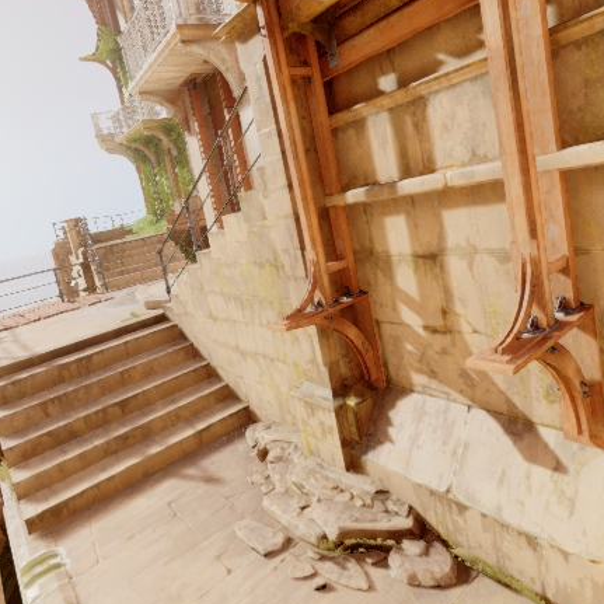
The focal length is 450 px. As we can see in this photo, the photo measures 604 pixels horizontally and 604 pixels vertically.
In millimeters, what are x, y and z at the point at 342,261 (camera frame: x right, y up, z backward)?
(350, 378, -4027)

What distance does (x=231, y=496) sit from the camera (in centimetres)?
489

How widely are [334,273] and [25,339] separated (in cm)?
664

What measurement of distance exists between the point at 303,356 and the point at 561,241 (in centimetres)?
257

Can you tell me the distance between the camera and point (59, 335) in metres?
7.74

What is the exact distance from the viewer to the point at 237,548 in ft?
13.7

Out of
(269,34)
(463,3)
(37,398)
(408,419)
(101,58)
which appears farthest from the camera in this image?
(101,58)

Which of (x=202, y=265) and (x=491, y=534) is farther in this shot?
(x=202, y=265)

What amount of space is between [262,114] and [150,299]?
5439mm

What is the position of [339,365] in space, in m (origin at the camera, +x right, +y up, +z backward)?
(0.35, -0.59, -4.46)

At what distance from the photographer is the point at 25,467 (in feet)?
17.5

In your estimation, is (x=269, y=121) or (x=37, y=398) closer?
(x=269, y=121)

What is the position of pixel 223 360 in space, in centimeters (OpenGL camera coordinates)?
(-118, -85, -667)

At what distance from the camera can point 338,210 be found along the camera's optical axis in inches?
156

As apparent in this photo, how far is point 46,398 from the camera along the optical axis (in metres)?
6.03

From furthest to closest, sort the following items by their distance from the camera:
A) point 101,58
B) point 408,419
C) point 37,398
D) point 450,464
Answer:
point 101,58 > point 37,398 > point 408,419 > point 450,464

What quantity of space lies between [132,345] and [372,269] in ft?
15.5

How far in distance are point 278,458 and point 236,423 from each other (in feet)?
4.17

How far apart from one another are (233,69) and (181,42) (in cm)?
100

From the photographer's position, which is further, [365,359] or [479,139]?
[365,359]

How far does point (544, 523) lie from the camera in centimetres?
315

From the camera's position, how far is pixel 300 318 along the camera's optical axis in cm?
373

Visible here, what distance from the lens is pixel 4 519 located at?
20.8 feet
